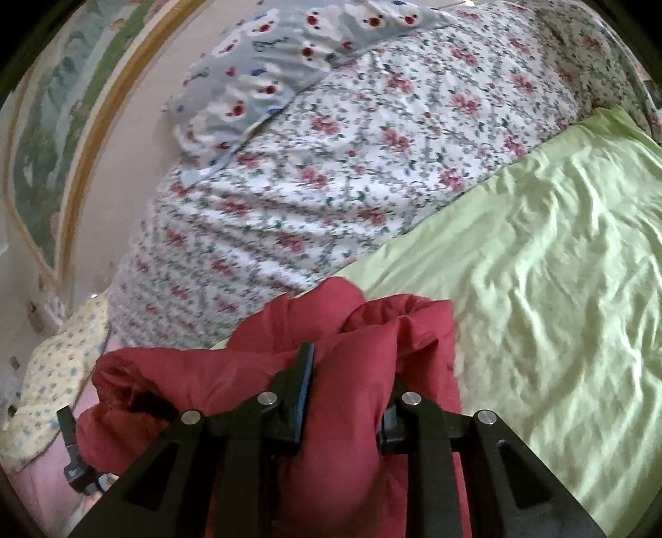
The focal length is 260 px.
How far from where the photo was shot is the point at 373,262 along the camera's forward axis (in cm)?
42.3

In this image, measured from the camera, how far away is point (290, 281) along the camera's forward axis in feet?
1.557

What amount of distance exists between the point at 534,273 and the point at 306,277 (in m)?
0.374

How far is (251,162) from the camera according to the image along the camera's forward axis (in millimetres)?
382

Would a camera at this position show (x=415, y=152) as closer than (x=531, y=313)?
No

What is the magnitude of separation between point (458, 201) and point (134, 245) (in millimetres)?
677

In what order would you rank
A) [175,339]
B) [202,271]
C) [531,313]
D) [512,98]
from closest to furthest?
[531,313]
[512,98]
[202,271]
[175,339]

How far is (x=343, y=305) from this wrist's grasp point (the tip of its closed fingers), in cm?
22.0

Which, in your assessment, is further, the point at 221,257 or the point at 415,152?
the point at 221,257

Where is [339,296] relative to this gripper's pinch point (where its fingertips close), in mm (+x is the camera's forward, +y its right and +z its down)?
(224, 5, -18)

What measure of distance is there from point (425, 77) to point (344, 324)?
1.381ft

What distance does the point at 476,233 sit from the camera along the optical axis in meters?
0.315

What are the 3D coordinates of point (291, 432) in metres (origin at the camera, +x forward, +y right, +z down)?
(0.067, -0.013, 0.045)

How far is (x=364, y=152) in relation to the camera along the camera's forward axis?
36.4 centimetres

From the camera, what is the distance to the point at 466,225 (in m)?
0.338

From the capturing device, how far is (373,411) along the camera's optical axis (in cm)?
7.4

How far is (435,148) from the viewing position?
347 millimetres

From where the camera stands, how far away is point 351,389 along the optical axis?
79mm

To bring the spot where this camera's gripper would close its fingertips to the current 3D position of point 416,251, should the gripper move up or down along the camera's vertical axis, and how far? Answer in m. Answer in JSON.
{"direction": "up", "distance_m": 0.086}

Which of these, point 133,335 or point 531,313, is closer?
point 531,313

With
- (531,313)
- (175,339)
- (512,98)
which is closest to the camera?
(531,313)

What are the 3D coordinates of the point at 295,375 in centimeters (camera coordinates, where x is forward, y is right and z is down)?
(9.3, -1.5, 3.5)

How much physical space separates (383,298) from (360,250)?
0.133 m

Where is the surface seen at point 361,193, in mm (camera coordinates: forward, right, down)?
(379, 40, -139)

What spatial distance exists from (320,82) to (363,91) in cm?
8.2

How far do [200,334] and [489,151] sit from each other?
74.0 centimetres

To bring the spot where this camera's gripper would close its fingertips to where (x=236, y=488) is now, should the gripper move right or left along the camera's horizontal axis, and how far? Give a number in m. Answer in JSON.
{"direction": "left", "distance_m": 0.024}
